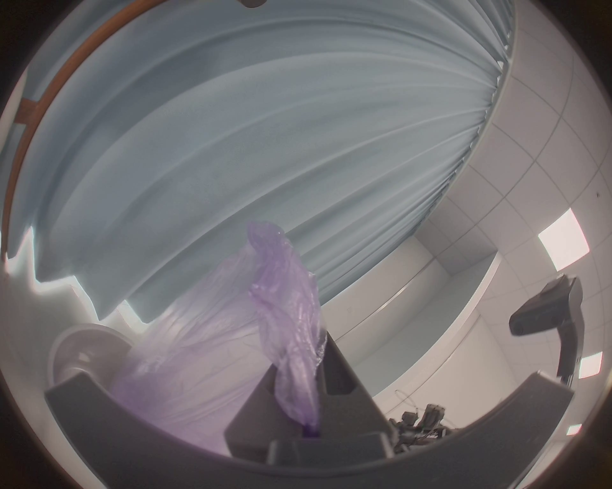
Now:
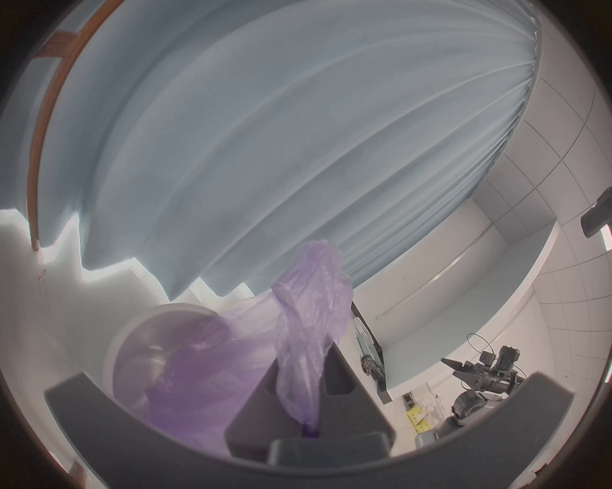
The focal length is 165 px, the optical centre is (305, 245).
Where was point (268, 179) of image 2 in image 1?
[169, 231]
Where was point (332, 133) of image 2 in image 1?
[221, 195]
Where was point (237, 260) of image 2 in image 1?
[158, 290]
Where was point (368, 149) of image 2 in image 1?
[274, 201]
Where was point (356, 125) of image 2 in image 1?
[244, 187]
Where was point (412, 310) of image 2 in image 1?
[358, 340]
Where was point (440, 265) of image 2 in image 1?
[385, 296]
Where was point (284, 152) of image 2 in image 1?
[181, 210]
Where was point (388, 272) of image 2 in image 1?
[333, 304]
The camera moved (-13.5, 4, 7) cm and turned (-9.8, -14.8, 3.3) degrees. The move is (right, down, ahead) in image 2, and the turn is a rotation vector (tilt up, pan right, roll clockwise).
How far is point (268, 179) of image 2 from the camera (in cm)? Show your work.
Match in image 1: (169, 231)
Lens distortion: too large to triangulate
Estimated depth ≈ 25.1 cm
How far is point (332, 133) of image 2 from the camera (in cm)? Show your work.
Match in image 1: (221, 195)
Lens distortion: too large to triangulate
Estimated depth ≈ 23.3 cm
